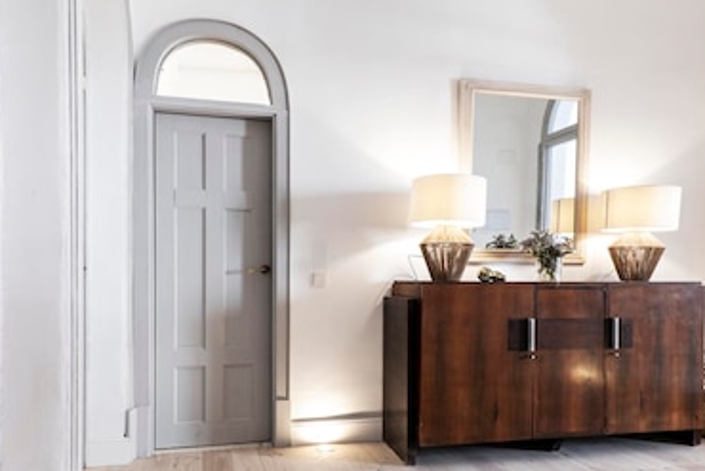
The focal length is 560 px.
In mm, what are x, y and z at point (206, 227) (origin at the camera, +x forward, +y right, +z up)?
(3278, -842, 35)

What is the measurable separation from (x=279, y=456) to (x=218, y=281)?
1.06 meters

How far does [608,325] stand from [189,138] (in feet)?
8.59

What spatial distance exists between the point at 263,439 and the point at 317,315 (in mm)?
803

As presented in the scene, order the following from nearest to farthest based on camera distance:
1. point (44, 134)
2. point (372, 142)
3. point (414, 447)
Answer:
point (44, 134) → point (414, 447) → point (372, 142)

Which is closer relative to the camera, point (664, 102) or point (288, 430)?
point (288, 430)

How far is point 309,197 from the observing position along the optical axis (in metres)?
3.33

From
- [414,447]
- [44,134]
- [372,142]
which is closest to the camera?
[44,134]

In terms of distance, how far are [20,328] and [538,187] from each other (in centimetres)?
301

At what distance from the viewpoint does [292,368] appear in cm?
323

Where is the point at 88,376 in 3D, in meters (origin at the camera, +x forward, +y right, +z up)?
(2.89, -1.37, -0.74)

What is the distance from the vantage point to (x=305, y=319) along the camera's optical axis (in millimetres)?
3278

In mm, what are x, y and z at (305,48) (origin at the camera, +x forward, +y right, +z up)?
(3406, -272, 1087)

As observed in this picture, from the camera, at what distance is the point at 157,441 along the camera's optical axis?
10.2ft

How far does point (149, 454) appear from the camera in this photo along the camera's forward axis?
3019 mm

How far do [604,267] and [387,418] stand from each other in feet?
5.84

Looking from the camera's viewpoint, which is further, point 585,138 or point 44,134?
point 585,138

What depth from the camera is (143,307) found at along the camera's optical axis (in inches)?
121

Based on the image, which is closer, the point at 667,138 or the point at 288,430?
the point at 288,430

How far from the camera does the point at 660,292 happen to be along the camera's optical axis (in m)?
3.22

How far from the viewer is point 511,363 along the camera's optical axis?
2.99 meters

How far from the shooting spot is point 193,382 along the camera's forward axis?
3.20m

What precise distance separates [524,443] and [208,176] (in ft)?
8.01
